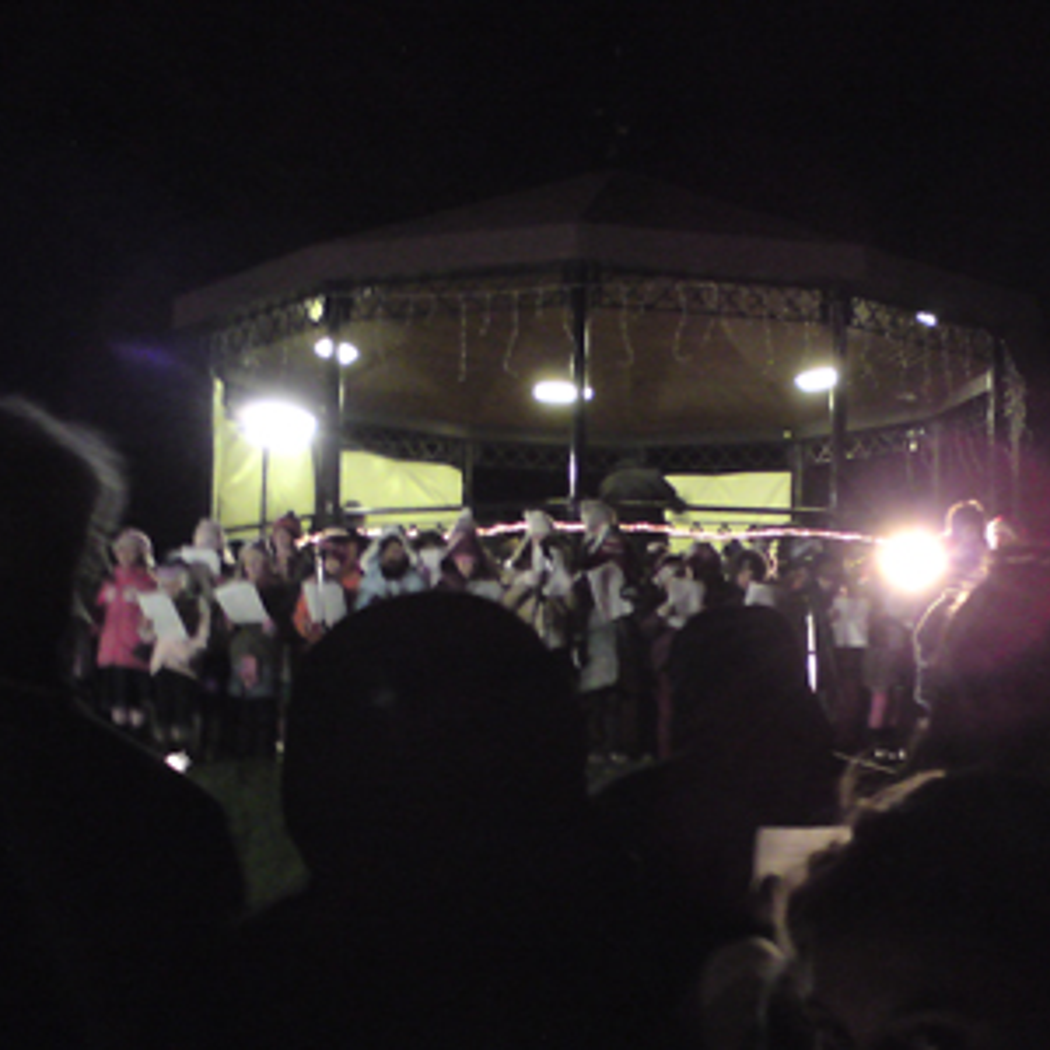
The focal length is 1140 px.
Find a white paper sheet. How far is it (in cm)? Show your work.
Location: (792, 848)
Opposite edges: (754, 862), (848, 827)
Size in pixels = √((848 − 754)² + (862 − 827)²) = 100 px
Physical size ≈ 21.3 cm
Distance = focal length × physical size ÷ size in pixels = 1140 × 21.3 ÷ 100 = 242.8 cm
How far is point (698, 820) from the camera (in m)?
2.377
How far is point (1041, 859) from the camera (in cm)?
155.9
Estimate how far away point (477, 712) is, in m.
2.005
